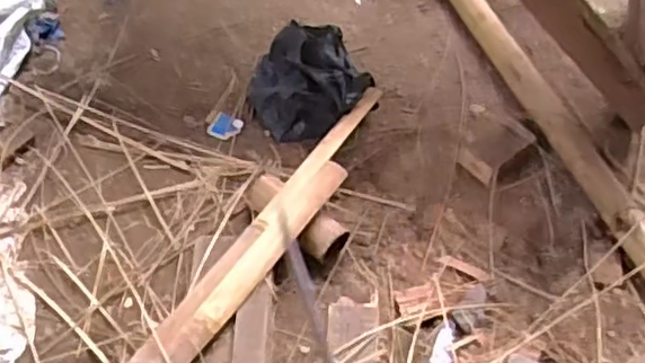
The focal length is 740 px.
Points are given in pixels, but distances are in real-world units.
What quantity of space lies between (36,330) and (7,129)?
0.314 m

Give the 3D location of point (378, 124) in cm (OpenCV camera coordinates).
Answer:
(8.1, -8.3, 109.0)

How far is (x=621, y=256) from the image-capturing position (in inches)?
38.21

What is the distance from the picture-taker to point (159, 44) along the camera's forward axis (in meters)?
1.154

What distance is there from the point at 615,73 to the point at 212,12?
0.615 metres

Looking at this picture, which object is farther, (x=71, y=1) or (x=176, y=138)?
(x=71, y=1)

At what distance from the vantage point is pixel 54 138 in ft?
3.361

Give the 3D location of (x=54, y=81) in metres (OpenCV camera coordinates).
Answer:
(-0.404, -0.150, 1.101)

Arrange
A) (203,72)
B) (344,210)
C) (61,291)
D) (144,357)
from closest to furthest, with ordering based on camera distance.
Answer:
(144,357) < (61,291) < (344,210) < (203,72)

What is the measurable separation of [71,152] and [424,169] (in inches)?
19.46

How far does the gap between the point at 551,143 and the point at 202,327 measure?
571 millimetres

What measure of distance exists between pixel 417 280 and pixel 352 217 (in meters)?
0.120

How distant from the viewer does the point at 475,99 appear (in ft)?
3.781

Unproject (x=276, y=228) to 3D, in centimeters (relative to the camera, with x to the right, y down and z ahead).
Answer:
(-5.6, 5.7, 90.2)

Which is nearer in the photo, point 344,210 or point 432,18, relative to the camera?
point 344,210

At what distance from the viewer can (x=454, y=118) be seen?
109.0 cm

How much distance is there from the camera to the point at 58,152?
40.03 inches

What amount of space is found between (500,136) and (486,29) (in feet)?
0.694

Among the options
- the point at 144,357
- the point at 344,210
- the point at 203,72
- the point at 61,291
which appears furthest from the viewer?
the point at 203,72

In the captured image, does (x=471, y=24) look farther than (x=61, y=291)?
Yes

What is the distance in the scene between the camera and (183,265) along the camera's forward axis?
0.942m

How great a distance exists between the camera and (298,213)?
0.899 metres

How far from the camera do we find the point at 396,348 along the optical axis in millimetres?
878
